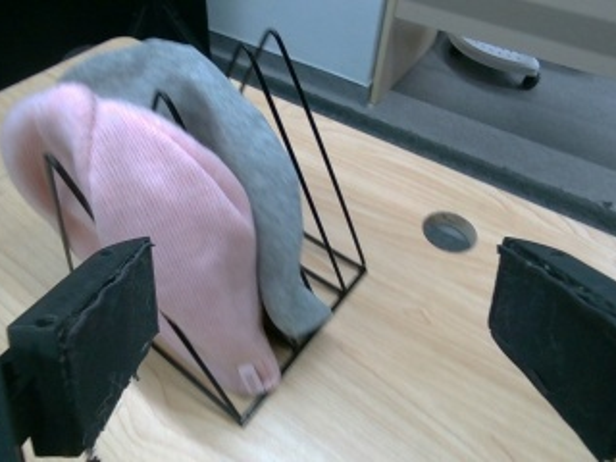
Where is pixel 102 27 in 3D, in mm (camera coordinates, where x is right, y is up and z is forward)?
(-803, 796, 1590)

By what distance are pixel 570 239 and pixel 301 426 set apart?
0.299m

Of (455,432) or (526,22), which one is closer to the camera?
(455,432)

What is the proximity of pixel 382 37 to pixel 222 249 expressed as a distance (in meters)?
1.371

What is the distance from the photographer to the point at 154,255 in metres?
0.186

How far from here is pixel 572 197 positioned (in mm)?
1288

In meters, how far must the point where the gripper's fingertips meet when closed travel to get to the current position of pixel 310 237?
0.265

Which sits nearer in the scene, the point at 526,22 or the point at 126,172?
the point at 126,172

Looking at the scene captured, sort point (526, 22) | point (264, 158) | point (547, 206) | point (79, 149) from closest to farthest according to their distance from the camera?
point (79, 149) < point (264, 158) < point (526, 22) < point (547, 206)

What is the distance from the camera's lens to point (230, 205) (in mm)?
197

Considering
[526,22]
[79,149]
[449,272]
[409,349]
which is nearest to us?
[79,149]

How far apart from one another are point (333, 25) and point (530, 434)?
1.423 m

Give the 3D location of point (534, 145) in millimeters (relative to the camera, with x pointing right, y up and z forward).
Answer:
(761, 289, 1442)

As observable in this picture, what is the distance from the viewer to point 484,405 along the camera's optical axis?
29.3cm

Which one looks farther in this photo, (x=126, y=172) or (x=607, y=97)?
(x=607, y=97)

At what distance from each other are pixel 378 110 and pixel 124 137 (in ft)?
4.828

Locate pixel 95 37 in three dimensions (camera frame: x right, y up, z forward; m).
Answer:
(-0.834, 0.759, 1.589)

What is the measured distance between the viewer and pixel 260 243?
0.732 ft

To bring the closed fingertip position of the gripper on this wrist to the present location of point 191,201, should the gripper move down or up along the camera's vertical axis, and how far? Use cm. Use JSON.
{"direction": "up", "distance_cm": 2.0}

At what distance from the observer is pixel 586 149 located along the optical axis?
1.443 metres

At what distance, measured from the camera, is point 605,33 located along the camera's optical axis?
1076 millimetres

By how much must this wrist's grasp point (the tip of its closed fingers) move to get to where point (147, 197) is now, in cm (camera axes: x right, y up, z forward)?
(-7.2, 2.1, 6.3)

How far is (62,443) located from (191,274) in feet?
0.437

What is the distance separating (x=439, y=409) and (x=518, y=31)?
1.217 meters

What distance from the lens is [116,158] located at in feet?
0.548

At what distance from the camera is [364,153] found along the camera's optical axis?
18.21 inches

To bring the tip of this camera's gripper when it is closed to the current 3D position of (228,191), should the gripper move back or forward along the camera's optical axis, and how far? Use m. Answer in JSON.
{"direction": "forward", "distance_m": 0.086}
